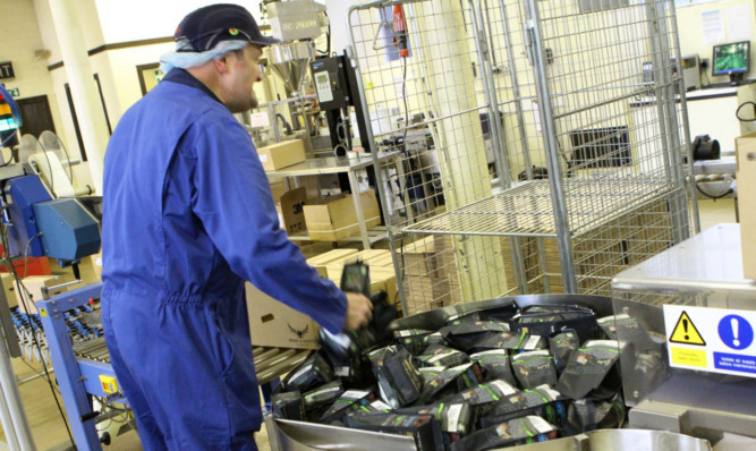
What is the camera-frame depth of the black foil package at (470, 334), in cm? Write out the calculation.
Edges: (449, 346), (499, 320)
Physical size across the line of sight ~ 15.1 cm
Size in pixels = sqrt((499 - 449)**2 + (346 - 320)**2) = 56 px
Focal length ~ 690 px
Depth = focal length * physical size / size in pixels = 690 * 15.1 / 56 = 186.1 cm
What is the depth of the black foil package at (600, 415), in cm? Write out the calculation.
Edges: (567, 417), (626, 410)
Physical size across the line of sight ~ 11.9 cm
Size in pixels = sqrt((626 - 567)**2 + (417 - 410)**2) = 59 px
Depth = focal length * physical size / size in pixels = 690 * 11.9 / 59 = 139.2 cm
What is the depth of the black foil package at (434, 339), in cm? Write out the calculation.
Edges: (423, 340), (445, 340)
Physical size across the line of sight ~ 6.1 cm
Size in pixels = 445 - 423 = 22 px
Depth = focal length * physical size / size in pixels = 690 * 6.1 / 22 = 191.3 cm
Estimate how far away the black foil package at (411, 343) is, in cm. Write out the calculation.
Edges: (393, 332), (432, 332)
Physical size across the line of sight ~ 10.6 cm
Size in pixels = 432 - 393 = 39 px
Depth = focal length * physical size / size in pixels = 690 * 10.6 / 39 = 187.5 cm
